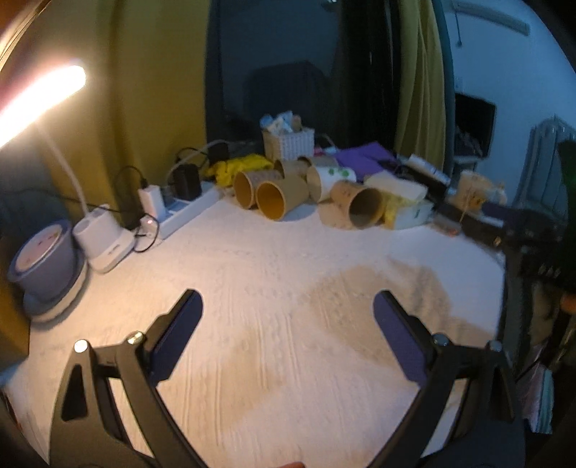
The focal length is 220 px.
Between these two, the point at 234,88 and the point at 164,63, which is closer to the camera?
the point at 164,63

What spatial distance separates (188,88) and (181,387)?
467 millimetres

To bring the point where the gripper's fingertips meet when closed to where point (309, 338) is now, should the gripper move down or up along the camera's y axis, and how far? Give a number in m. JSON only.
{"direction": "down", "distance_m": 0.073}

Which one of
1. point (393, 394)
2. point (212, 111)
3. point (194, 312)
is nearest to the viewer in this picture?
point (194, 312)

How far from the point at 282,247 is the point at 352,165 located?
1.013ft

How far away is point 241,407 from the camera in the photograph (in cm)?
14.7

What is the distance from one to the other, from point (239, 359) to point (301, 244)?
19.1 cm

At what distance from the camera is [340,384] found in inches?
6.43

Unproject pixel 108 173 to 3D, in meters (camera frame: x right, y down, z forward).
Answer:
(-0.316, -0.106, 0.287)

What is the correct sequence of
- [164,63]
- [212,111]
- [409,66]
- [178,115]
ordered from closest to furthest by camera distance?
[164,63]
[178,115]
[212,111]
[409,66]

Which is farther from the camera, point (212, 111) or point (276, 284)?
point (212, 111)

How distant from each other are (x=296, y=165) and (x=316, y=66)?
55.8 cm

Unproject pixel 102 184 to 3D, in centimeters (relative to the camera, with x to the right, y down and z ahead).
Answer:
(-32.6, -8.7, 28.5)

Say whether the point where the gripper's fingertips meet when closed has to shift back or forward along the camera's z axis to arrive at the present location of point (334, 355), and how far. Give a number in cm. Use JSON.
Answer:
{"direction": "forward", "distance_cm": 5.8}

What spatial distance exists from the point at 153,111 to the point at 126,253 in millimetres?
259

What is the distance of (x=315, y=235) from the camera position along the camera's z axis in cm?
34.5

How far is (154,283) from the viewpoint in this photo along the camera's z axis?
0.26 meters

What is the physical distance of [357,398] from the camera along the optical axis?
149 mm

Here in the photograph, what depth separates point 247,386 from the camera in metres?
0.17

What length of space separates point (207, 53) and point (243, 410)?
1.992 ft

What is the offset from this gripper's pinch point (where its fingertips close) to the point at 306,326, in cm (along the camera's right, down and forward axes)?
(2.2, 6.4, 8.8)

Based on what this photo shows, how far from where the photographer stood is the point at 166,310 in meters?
0.23

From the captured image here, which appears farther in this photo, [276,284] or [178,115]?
[178,115]

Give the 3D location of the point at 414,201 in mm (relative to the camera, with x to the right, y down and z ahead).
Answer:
(206, -52, 307)

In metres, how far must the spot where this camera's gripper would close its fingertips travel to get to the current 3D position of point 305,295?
0.13

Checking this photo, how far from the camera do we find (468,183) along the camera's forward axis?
0.34m

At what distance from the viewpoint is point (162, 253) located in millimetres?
318
